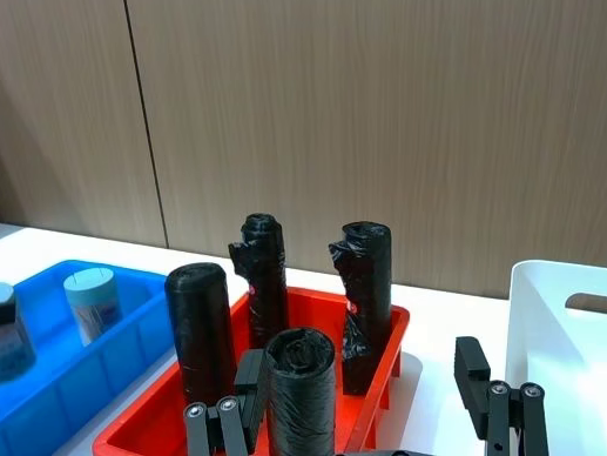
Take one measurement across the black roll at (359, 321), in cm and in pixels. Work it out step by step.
Real size: about 16.3 cm
Opposite edges: (359, 222), (359, 394)
Size in the image = 394 - 222 = 172 px
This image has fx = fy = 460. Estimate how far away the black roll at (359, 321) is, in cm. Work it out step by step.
Depth = focal length * real size / size in the image = 460 * 16.3 / 172 = 43.6 cm
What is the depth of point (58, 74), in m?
0.701
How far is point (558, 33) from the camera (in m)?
0.481
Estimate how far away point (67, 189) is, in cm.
78.0
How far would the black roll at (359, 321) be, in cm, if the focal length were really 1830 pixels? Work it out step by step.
Depth = focal length * real size / size in the image = 1830 * 16.3 / 172 = 173.4 cm
